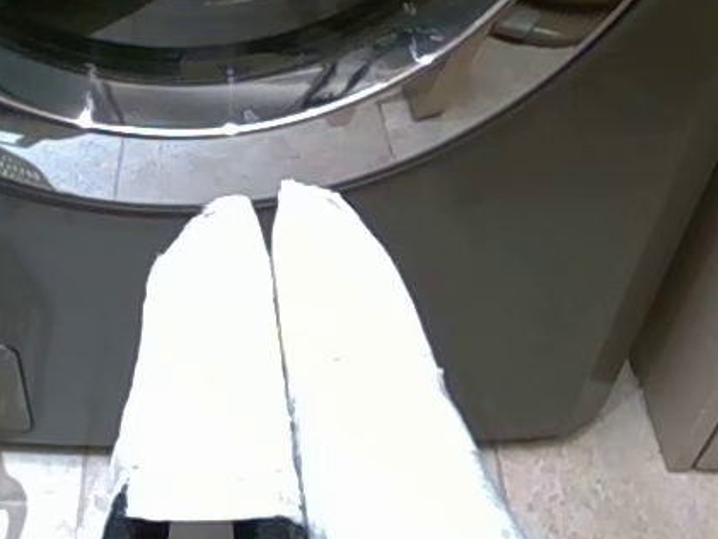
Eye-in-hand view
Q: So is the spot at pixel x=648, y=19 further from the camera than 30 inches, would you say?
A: nope
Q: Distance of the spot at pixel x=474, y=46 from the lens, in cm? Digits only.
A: 59.2
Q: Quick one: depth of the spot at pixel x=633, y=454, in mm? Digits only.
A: 932
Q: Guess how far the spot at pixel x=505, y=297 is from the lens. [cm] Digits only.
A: 77.0
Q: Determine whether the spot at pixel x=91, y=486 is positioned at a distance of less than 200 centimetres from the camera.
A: yep
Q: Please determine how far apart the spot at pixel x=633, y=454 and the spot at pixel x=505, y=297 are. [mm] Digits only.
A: 239
